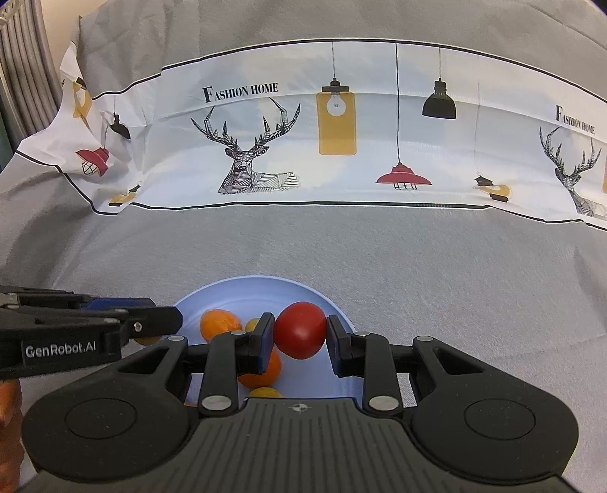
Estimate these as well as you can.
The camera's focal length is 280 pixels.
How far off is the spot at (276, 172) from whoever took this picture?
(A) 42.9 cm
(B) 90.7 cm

A

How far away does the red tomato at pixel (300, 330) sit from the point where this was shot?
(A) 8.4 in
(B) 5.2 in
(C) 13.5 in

B

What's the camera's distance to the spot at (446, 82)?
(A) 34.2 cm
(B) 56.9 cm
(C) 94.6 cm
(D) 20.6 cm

A

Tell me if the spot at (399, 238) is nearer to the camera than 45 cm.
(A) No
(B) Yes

B

